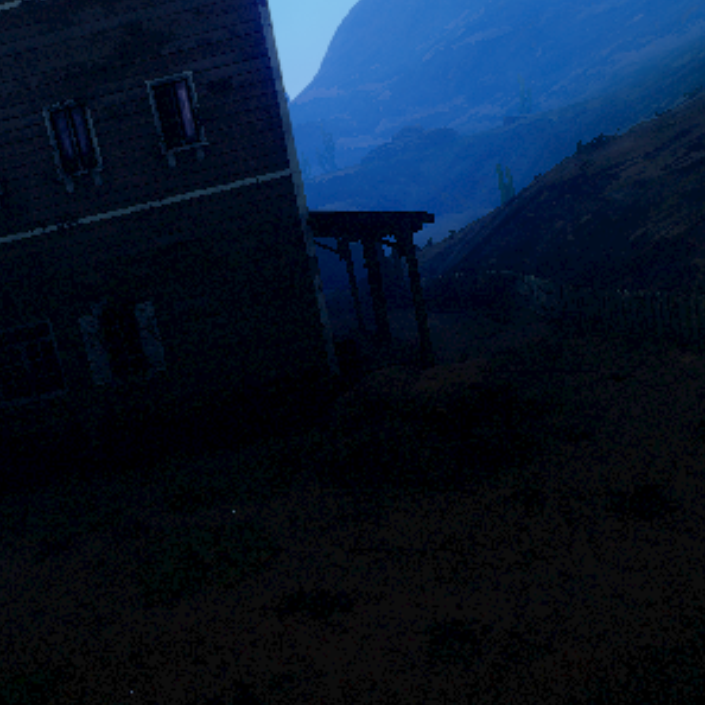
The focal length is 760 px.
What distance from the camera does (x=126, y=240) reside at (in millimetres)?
14327

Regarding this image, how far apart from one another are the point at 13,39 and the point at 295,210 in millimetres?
6096

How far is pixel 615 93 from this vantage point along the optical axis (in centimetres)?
8077

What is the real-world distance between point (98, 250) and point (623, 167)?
22.4 meters

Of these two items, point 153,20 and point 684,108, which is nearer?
point 153,20

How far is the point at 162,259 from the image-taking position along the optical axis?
47.6 ft

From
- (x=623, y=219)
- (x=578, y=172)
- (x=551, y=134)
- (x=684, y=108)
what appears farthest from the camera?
(x=551, y=134)

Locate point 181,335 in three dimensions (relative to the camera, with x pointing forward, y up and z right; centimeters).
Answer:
(1475, 34, -340)

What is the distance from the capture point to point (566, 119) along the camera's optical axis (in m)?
80.5

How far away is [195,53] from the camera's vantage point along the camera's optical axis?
14.2m

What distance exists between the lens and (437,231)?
258 feet

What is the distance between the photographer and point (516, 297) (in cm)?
2557

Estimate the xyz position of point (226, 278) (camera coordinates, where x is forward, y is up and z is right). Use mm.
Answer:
(14812, 1437, -2496)

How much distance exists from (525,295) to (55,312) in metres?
14.9

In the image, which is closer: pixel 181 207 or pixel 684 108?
pixel 181 207

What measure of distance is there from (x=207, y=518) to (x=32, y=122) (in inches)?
327

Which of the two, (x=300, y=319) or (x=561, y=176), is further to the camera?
(x=561, y=176)

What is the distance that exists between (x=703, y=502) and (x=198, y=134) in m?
10.4

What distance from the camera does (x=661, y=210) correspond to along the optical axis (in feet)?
88.3

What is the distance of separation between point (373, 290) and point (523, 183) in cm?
6363

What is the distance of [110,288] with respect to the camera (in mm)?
14362

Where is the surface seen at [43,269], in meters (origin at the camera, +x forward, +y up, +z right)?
(14.06, 1.65, -5.98)

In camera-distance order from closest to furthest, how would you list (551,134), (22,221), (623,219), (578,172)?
(22,221) → (623,219) → (578,172) → (551,134)
